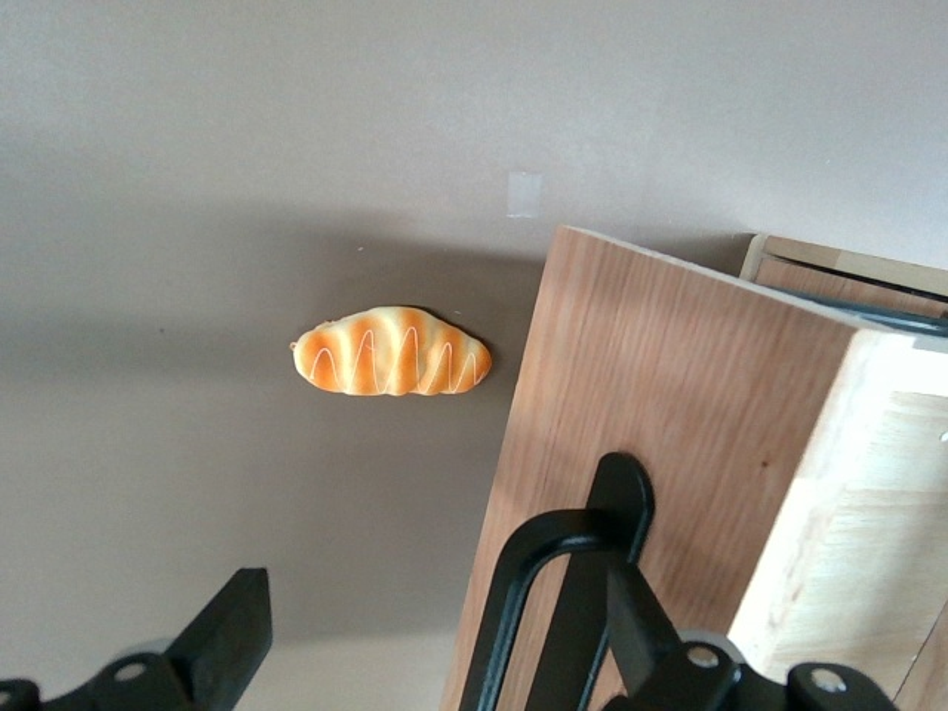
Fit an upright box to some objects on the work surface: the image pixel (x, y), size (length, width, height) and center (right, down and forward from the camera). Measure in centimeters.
1. bread loaf: [381, 350]; [13.0, 5.6, 4.0]; [-5.4, -0.6, 39.3] cm

